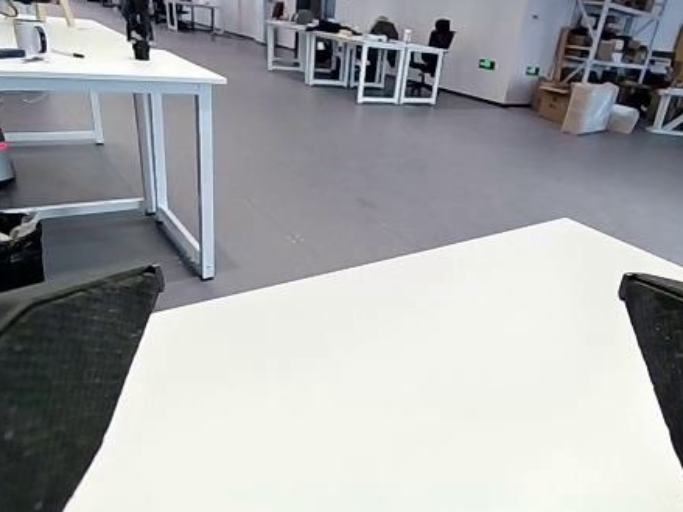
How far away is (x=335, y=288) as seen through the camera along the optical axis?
440 mm

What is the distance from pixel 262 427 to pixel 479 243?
1.171 feet

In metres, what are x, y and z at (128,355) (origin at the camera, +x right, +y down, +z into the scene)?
(-0.039, 0.019, 0.096)

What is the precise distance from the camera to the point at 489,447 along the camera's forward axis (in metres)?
0.29

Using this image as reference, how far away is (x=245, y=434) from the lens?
292mm

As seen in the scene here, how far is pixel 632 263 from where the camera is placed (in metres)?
0.54

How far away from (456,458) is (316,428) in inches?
3.42

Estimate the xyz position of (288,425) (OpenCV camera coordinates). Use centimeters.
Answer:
(-3.1, 10.4, 30.0)

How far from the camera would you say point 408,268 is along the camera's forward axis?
0.49 metres

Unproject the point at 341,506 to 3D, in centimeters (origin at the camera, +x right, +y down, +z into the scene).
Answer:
(0.1, 13.0, 25.3)

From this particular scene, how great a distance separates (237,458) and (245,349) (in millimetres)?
94

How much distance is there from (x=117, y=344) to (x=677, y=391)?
97 millimetres

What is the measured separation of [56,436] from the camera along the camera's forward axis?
7.7 centimetres

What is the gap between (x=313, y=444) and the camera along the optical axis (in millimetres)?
288

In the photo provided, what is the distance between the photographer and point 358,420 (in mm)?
305

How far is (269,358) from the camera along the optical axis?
352 mm
